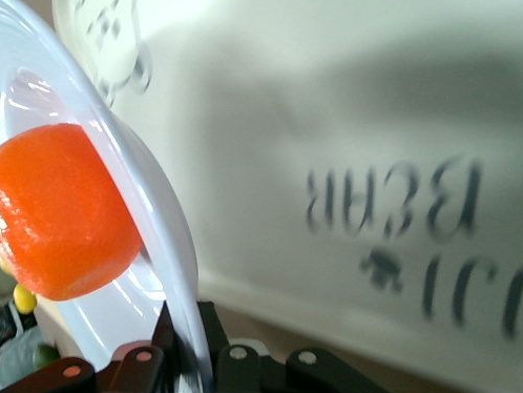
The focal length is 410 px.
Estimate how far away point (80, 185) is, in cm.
15.6
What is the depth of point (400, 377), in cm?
19.5
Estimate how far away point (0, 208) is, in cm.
15.2
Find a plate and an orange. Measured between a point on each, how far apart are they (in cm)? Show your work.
Plate: at (29, 84), depth ≈ 18.3 cm
Orange: at (55, 212), depth ≈ 15.2 cm
Difference in the image plane ≈ 6.0 cm
Depth difference = 18.3 − 15.2 = 3.1 cm
Distance = √(difference in the image plane² + depth difference²) = √(6.0² + 3.1²) = 6.8 cm
